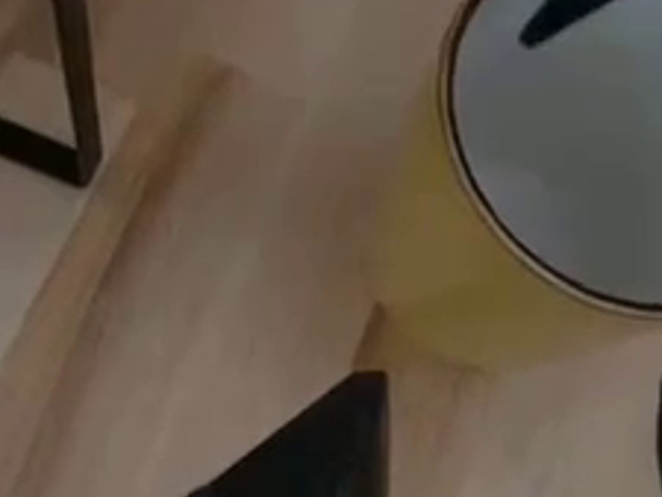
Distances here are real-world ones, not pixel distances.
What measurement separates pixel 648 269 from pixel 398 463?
12.1 cm

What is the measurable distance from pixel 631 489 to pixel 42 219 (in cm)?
20.5

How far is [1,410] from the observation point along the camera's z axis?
281 millimetres

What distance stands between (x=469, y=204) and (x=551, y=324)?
39 mm

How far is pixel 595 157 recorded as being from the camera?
21.1 centimetres

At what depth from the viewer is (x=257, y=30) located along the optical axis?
32.9cm

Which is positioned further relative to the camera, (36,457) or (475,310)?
(36,457)

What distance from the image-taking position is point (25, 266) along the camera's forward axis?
0.962 ft

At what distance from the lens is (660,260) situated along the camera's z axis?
20.4 centimetres

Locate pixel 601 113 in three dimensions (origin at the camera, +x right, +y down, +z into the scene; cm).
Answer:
(6.2, -3.1, 21.3)

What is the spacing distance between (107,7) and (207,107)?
46 mm

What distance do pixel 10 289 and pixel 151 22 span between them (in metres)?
0.10

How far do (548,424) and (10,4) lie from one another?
0.719 ft

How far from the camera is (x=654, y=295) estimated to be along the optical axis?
0.653ft

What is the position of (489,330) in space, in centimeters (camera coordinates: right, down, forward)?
(4.1, 2.1, 24.3)

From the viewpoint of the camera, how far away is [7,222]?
0.972 ft

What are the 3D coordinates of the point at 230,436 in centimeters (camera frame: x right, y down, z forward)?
(-2.9, 5.6, 28.9)

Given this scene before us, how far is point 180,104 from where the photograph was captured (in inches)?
12.47

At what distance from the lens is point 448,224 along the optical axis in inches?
8.52
